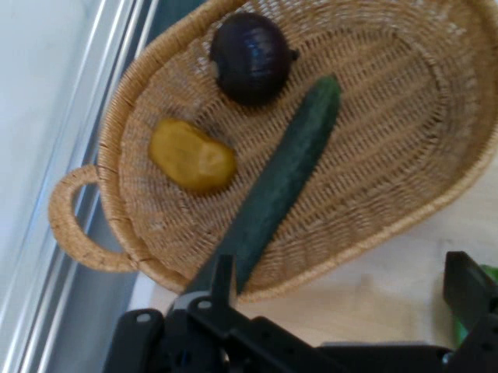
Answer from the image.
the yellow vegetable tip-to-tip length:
88mm.
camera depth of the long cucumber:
383mm.
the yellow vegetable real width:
53mm.
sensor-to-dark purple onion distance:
408mm.
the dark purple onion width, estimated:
77mm.
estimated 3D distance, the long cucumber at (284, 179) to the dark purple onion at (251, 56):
113mm.
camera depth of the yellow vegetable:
430mm.
